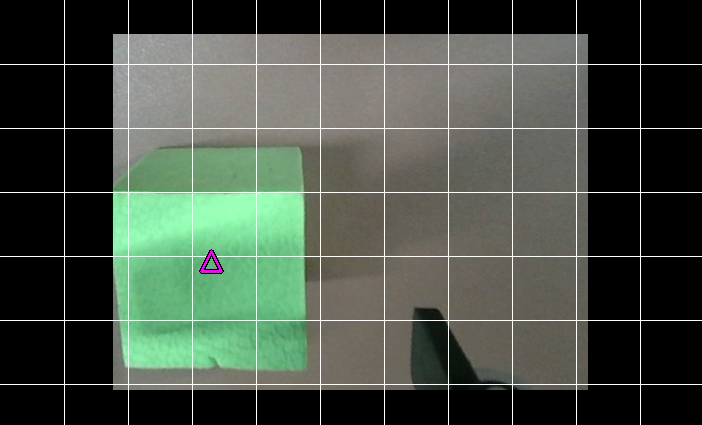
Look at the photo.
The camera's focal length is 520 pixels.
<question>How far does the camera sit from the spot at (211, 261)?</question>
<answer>Its depth is about 15.7 centimeters.</answer>
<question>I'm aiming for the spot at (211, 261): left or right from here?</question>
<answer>That's left.</answer>
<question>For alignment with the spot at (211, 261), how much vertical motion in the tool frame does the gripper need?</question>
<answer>Offset is 2.6 centimeters up.</answer>
